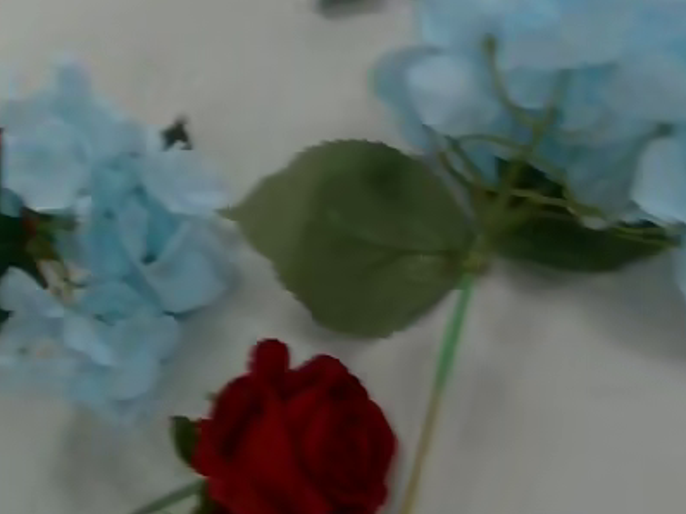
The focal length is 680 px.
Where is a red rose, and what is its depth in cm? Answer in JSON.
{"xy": [283, 470], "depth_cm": 21.9}
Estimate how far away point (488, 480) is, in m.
0.251
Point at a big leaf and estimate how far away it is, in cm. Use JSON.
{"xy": [362, 238], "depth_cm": 29.1}
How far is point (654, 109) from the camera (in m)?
0.197
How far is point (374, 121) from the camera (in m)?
0.332
